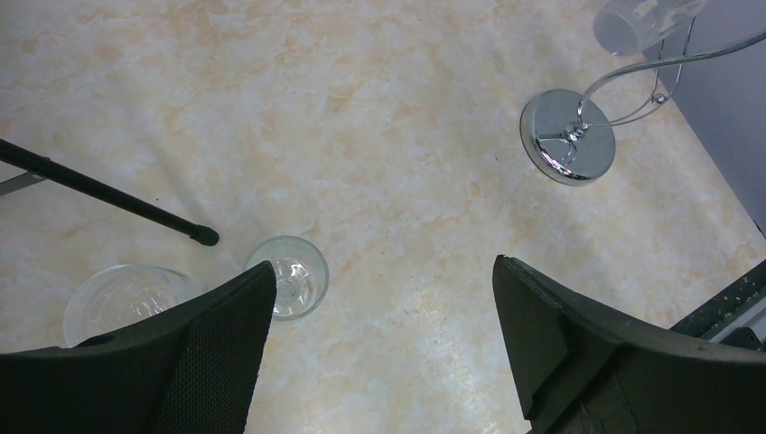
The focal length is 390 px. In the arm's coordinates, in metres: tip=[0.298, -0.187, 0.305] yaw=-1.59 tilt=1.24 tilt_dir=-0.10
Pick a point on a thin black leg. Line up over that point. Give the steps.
Thin black leg: at (23, 158)
Going straight down, the gripper lands at: (326, 328)
Gap right in the picture ≈ -0.217 m
Gap up in the picture ≈ 0.091 m
Picture right, in the arm's axes = (cos(yaw), sin(yaw)) = (cos(-1.59), sin(-1.59)) = (-0.019, -1.000)
Picture up, in the arm's axes = (-sin(yaw), cos(yaw)) = (1.000, -0.019)
Move = gap right × picture right + gap up × picture up = -0.217 × (-0.019, -1.000) + 0.091 × (1.000, -0.019) = (0.095, 0.215) m
Goal = tip + move = (0.298, -0.187) + (0.095, 0.215) = (0.393, 0.028) m
Length of the move = √(0.095² + 0.215²) = 0.235 m
Lined up before the move (within 0.02 m)? 0.235 ≥ 0.02, so no
